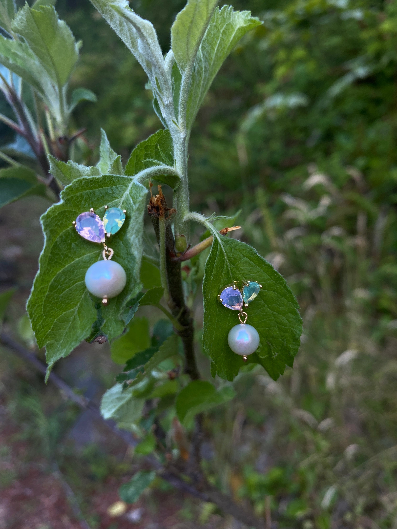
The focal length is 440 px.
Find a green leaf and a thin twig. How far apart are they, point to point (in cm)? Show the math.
Green leaf: pixel (73, 258), depth ~ 12.4 cm
Thin twig: pixel (202, 245), depth ~ 13.9 cm
Offset in the image plane ~ 3.6 cm
Depth offset = 13.9 - 12.4 = 1.5 cm
Distance = sqrt(offset in the image plane**2 + depth offset**2) = sqrt(3.6**2 + 1.5**2) = 3.9 cm
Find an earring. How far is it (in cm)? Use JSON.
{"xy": [106, 269], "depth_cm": 11.6}
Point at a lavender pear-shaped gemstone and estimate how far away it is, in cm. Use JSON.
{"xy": [90, 227], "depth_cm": 12.0}
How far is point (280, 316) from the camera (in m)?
0.139
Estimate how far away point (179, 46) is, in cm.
13.2
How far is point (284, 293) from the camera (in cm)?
13.5
